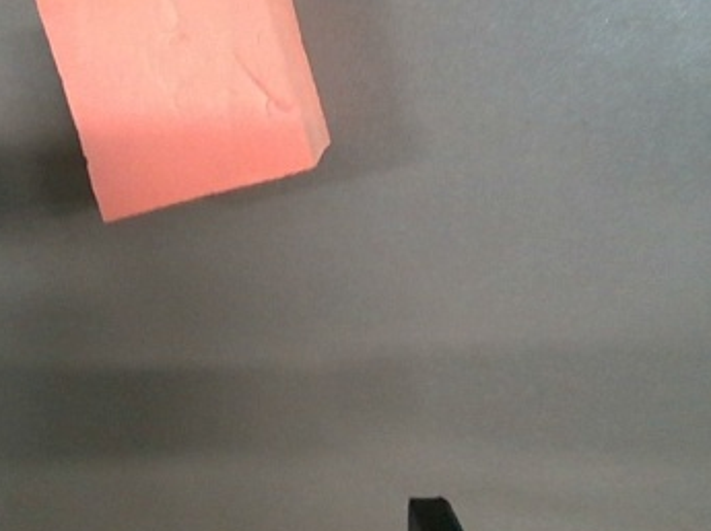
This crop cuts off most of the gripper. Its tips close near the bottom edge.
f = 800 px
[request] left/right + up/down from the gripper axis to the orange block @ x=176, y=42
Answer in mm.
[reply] 9 mm left, 102 mm up
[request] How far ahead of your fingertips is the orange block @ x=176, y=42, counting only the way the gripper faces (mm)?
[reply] 44 mm
